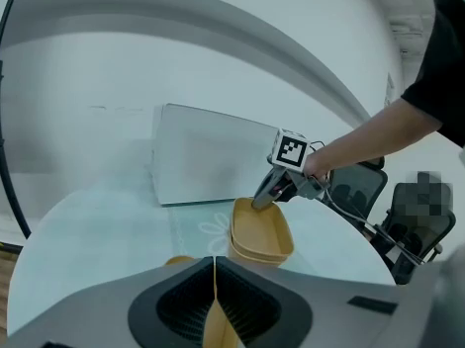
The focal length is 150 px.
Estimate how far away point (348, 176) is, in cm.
97.0
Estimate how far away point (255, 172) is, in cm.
45.8
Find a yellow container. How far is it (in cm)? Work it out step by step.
Position in the image: (261, 237)
Edges: (231, 227), (291, 236)
Span in pixels = sqrt((291 - 231)^2 + (236 - 227)^2) = 61 px
Physical span ≈ 13.5 cm
Depth = focal length * physical span / span in pixels = 150 * 13.5 / 61 = 33.2 cm
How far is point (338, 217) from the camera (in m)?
0.51
